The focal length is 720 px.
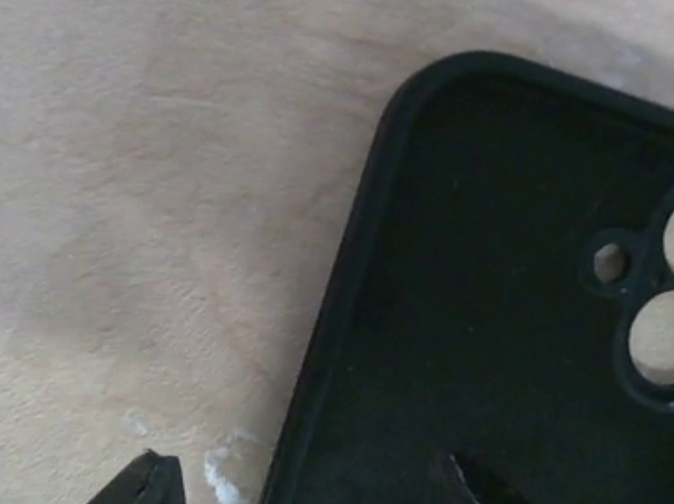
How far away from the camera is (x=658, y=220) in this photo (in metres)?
0.122

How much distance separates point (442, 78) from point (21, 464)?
91mm

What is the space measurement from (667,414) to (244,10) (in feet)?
0.320

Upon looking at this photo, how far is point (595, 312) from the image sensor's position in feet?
0.402

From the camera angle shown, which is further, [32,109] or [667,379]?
[667,379]

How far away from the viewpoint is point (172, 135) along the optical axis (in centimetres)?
11.1

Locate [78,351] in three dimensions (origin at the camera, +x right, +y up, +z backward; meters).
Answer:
(-0.041, -0.016, -0.113)

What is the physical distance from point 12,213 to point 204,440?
4.8 centimetres

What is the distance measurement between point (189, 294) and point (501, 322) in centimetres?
5.1

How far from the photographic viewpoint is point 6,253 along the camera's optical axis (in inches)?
4.32

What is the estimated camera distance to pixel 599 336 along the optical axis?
123 millimetres

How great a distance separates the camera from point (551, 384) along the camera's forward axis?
123 millimetres

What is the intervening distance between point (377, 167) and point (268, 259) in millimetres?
23

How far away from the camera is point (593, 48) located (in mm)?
118

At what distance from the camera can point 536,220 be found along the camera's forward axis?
0.119 m

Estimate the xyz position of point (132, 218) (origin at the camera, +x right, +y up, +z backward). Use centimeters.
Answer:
(-3.2, 0.5, -11.2)

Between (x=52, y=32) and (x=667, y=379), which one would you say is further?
(x=667, y=379)

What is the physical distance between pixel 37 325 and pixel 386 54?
7.0cm

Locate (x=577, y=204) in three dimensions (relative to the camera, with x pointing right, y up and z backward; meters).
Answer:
(0.039, 0.008, -0.119)

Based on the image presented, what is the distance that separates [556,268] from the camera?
120 mm
